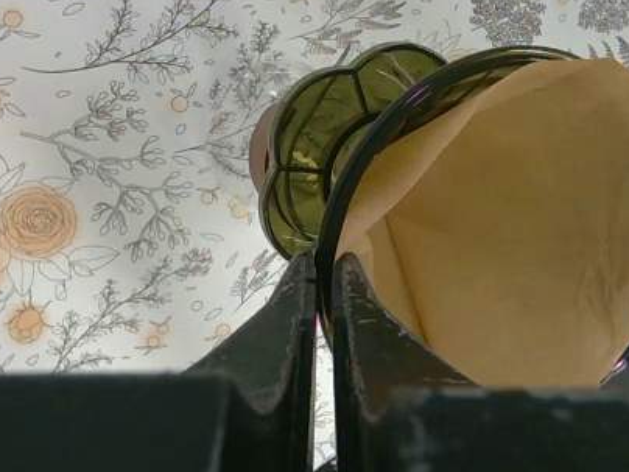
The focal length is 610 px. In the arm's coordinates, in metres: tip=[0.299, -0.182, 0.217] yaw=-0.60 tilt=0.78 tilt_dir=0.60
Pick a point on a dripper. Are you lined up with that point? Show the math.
Dripper: pixel (324, 131)
Spot straight below the gripper: (301, 248)
Gap right in the picture ≈ 0.008 m
Gap up in the picture ≈ 0.032 m
Picture right, in the arm's axes = (cos(yaw), sin(yaw)) = (cos(-0.60), sin(-0.60)) = (0.825, -0.565)
Picture up, in the arm's axes = (-sin(yaw), cos(yaw)) = (0.565, 0.825)
Move = gap right · picture right + gap up · picture up = 0.008 · (0.825, -0.565) + 0.032 · (0.565, 0.825) = (0.025, 0.022) m
Goal = tip + move = (0.299, -0.182) + (0.025, 0.022) = (0.324, -0.160) m
Distance to move = √(0.025² + 0.022²) = 0.033 m
Lined up (within 0.02 m)? 0.033 ≥ 0.02, so no
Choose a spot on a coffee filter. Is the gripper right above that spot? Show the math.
Coffee filter: pixel (527, 234)
Spot straight below the gripper: (301, 248)
Gap right in the picture ≈ 0.073 m
Gap up in the picture ≈ -0.001 m
Picture right, in the arm's axes = (cos(yaw), sin(yaw)) = (cos(-0.60), sin(-0.60)) = (0.825, -0.565)
Picture up, in the arm's axes = (-sin(yaw), cos(yaw)) = (0.565, 0.825)
Move = gap right · picture right + gap up · picture up = 0.073 · (0.825, -0.565) + (-0.001) · (0.565, 0.825) = (0.060, -0.042) m
Goal = tip + move = (0.299, -0.182) + (0.060, -0.042) = (0.359, -0.224) m
Distance to move = √(0.060² + (-0.042)²) = 0.073 m
Lined up (within 0.02 m)? 0.073 ≥ 0.02, so no
